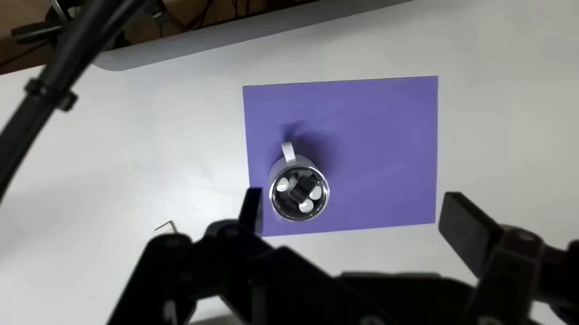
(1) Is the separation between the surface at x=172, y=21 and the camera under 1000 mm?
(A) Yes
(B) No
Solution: A
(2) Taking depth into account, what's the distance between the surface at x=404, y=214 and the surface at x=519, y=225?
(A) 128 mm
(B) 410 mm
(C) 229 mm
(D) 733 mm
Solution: C
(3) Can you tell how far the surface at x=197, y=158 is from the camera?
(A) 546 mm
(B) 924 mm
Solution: A
